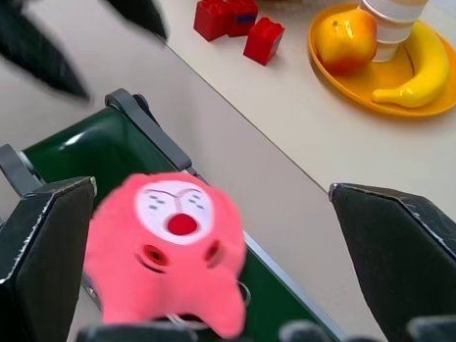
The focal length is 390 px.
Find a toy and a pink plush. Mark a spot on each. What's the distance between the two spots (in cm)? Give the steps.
Toy: pixel (264, 37), depth ~ 43.0 cm
Pink plush: pixel (166, 245), depth ~ 20.8 cm
Gap across the image ~ 20.9 cm
Depth gap = 43.0 - 20.8 = 22.2 cm
Straight-line distance = sqrt(gap across the image**2 + depth gap**2) = sqrt(20.9**2 + 22.2**2) = 30.5 cm
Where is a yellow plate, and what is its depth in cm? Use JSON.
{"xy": [390, 73], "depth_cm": 46.4}
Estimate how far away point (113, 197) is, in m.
0.234
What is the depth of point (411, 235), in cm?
7.0
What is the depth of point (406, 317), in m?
0.072
